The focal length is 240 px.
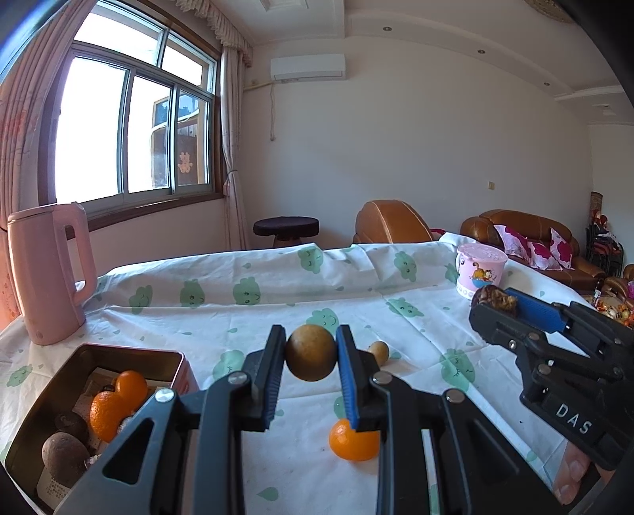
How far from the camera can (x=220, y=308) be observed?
1.141 feet

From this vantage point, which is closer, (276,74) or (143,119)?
(143,119)

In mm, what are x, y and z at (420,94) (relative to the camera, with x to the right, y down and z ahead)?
(1191, -1901, 1897)

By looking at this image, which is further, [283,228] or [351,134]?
[351,134]

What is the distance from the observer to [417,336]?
0.277 metres

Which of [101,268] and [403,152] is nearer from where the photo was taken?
[101,268]

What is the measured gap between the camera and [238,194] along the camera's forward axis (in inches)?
86.61

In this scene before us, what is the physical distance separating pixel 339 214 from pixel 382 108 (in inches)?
50.17

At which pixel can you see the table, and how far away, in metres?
(277, 285), 0.380 metres

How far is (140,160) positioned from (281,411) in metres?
1.724

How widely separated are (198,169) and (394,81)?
7.256 ft

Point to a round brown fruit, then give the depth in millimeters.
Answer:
(310, 353), 104 millimeters

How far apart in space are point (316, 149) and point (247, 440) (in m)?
2.522

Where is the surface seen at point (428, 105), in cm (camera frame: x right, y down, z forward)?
(127.5, -178.8, 192.6)

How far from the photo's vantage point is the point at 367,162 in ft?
7.390

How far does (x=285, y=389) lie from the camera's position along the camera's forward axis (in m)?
0.208

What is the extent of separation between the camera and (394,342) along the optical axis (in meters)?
0.271

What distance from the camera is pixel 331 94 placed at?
2.032 meters

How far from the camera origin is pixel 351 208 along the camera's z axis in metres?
2.432
